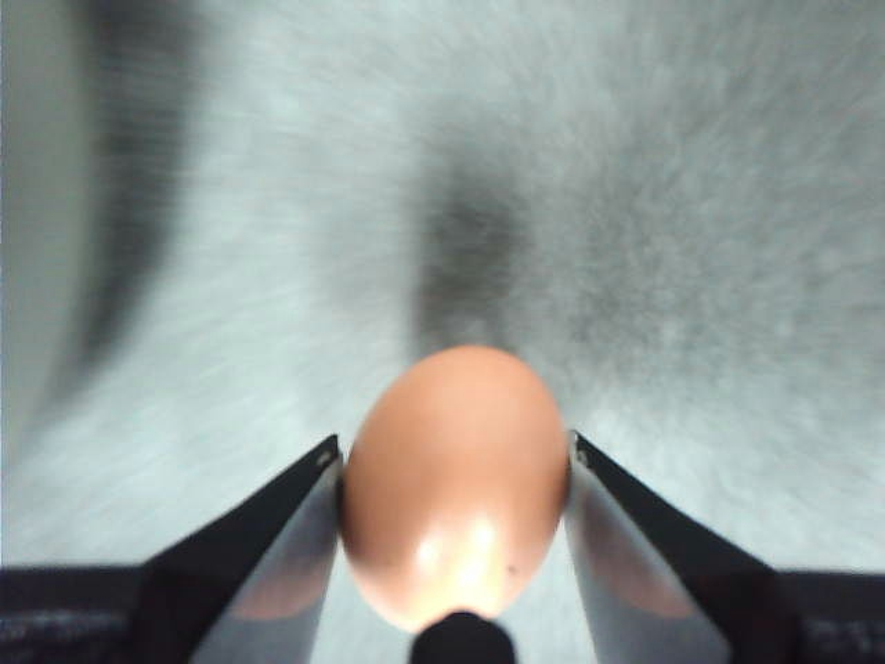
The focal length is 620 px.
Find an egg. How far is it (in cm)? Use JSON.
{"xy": [457, 483], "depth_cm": 9.9}
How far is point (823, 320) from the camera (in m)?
0.139
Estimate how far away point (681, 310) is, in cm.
14.5
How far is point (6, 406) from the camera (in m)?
0.137
